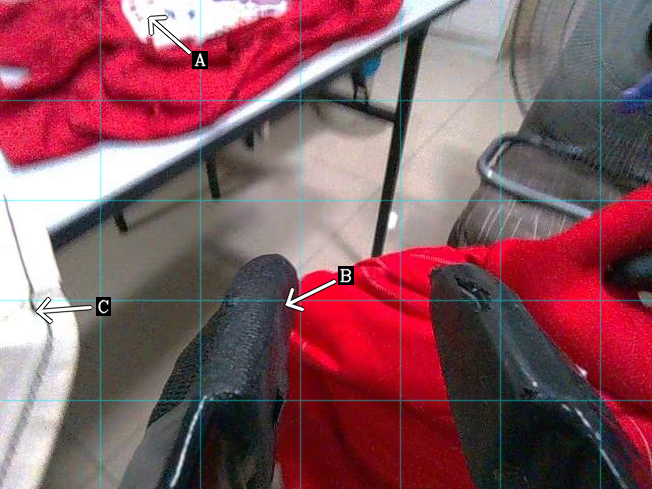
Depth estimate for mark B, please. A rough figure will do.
83mm

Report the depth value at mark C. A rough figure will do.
157mm

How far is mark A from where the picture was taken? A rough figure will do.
451mm

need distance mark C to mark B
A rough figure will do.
128mm

